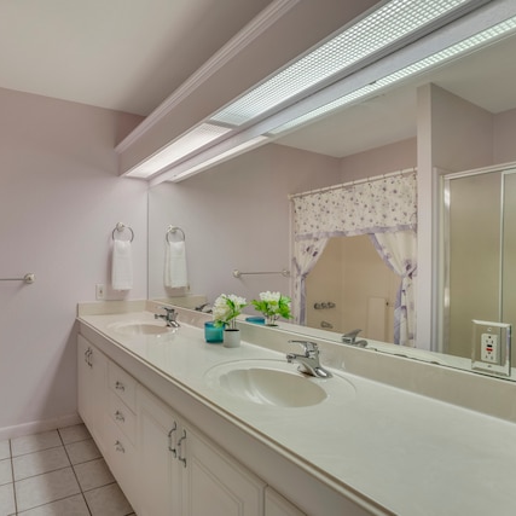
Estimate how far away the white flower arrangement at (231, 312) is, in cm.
185.3
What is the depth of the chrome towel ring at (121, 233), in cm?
285.9
